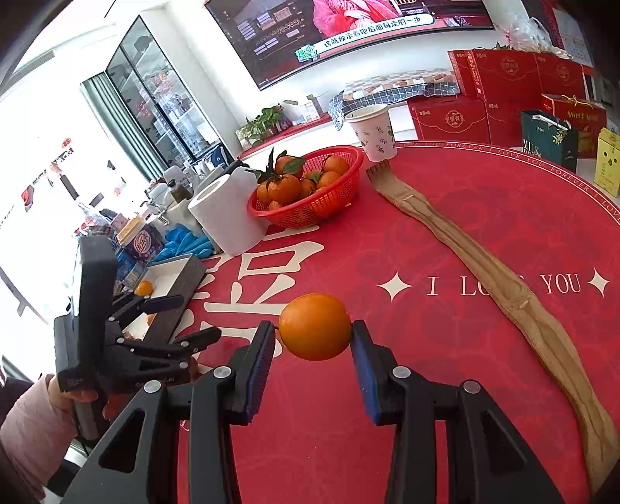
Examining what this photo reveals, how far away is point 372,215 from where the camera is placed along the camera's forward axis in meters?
0.261

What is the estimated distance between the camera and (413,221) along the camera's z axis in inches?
8.89

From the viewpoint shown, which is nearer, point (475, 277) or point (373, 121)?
point (475, 277)

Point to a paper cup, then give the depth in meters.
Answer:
[372,132], 0.310 meters

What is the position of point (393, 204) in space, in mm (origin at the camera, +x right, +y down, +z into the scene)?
(91, -68, 251)

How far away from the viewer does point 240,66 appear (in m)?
1.401

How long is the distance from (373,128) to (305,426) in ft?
1.205

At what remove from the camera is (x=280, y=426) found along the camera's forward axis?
0.143m

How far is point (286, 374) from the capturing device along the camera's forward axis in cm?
17.3

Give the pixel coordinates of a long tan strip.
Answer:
[504,279]

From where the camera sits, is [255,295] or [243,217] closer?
[255,295]

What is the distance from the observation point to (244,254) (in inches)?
12.95

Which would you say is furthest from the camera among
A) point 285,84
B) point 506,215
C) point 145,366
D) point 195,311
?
point 285,84

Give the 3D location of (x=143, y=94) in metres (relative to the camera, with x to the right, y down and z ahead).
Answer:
(-1.721, -1.741, 1.495)

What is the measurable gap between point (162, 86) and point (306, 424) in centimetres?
259.2

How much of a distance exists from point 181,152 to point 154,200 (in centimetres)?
223.5

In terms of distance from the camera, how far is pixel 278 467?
0.119 metres

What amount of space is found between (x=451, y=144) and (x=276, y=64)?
5.620 feet

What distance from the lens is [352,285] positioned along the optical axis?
20.7 cm
